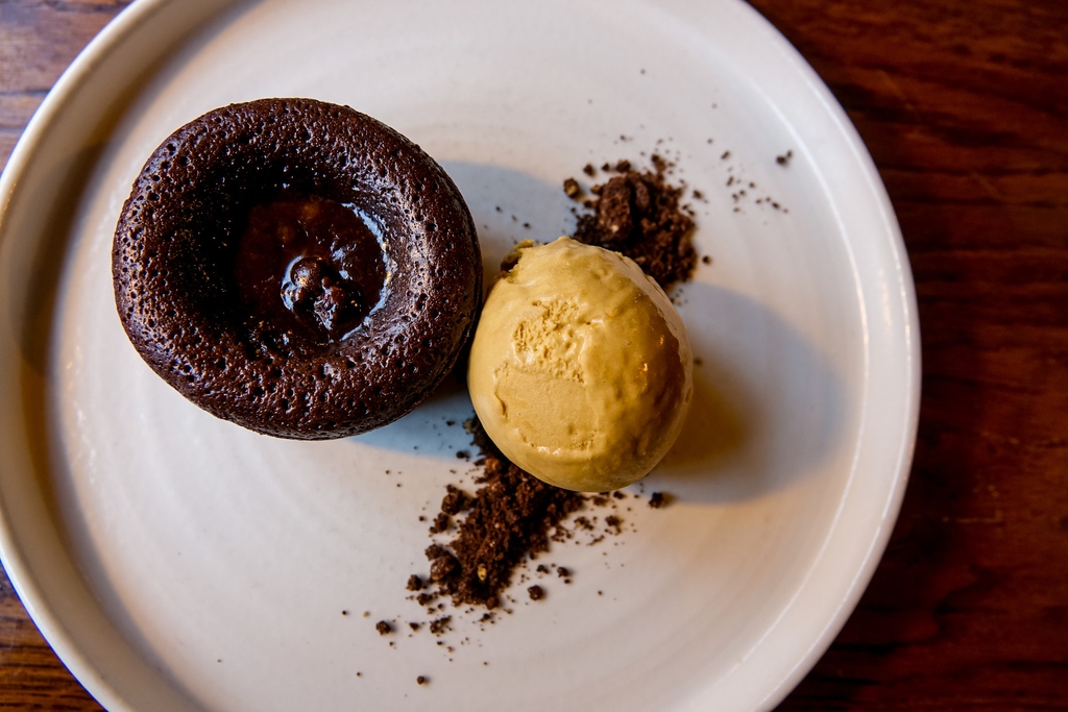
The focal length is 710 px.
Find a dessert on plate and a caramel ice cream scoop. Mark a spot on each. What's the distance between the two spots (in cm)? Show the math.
Dessert on plate: pixel (298, 268), depth ≈ 15.6 cm
Caramel ice cream scoop: pixel (581, 367), depth ≈ 14.5 cm
Gap across the image ≈ 6.5 cm
Depth gap = 15.6 - 14.5 = 1.1 cm
Total distance = √(gap across the image² + depth gap²) = √(6.5² + 1.1²) = 6.6 cm
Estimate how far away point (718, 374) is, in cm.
18.6
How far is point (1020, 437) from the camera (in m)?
0.194
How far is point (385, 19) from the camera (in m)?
0.189
